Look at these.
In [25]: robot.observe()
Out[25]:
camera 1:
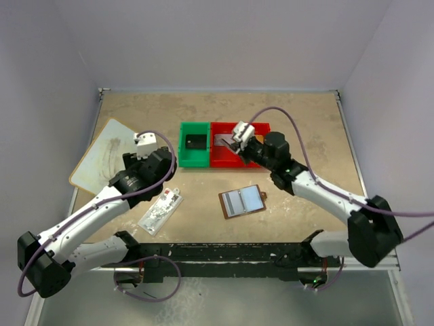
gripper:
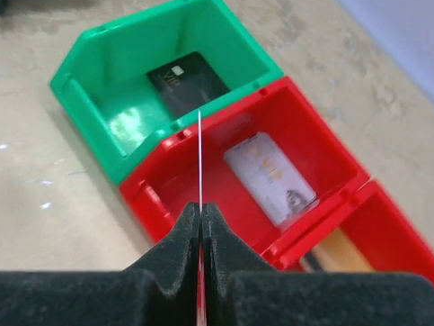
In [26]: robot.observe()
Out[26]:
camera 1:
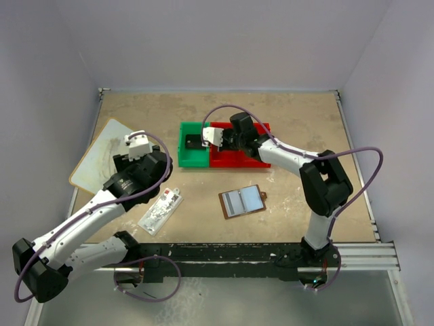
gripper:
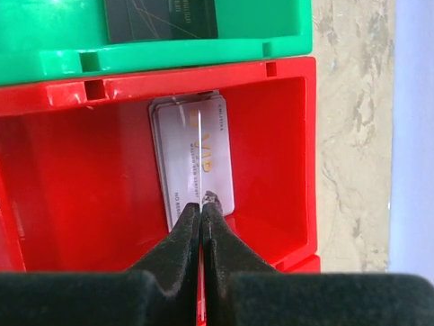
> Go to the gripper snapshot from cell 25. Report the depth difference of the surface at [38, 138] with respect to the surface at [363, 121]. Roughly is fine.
-111 millimetres.
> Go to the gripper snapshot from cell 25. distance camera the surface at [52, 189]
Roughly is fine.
314 millimetres.
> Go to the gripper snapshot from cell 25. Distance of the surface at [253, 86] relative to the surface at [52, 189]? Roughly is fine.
205 millimetres.
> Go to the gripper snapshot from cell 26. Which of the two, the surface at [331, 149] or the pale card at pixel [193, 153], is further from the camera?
The surface at [331, 149].
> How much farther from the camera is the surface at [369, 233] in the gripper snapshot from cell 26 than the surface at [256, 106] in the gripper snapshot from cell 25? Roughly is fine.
96 millimetres.
